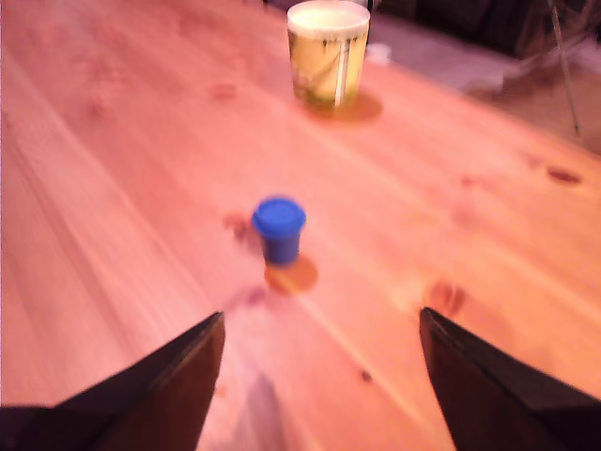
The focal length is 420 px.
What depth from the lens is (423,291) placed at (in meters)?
0.285

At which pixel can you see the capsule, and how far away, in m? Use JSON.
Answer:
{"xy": [280, 227], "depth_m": 0.271}

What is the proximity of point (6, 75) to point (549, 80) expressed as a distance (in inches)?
91.74

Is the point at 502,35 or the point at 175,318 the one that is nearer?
the point at 175,318

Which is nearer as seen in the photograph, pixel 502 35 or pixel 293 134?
pixel 293 134

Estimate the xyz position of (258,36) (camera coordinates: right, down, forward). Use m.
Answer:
(-0.062, -0.269, 0.593)

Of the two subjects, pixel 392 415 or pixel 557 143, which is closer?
pixel 392 415

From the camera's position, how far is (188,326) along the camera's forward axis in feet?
0.871

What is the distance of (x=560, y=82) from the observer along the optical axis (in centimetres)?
210.7

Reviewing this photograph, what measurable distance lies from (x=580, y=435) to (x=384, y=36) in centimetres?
272.3

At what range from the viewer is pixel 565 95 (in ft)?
6.606

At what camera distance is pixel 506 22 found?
88.12 inches

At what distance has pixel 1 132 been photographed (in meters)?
0.419

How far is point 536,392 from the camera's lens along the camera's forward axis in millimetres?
79

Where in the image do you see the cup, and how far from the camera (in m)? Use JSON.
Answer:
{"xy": [328, 52], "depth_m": 0.410}

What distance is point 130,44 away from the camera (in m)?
0.571

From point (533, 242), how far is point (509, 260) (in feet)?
0.099

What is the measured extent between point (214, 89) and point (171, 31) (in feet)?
0.622

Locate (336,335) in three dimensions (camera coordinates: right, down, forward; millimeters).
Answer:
(20, 66, 261)
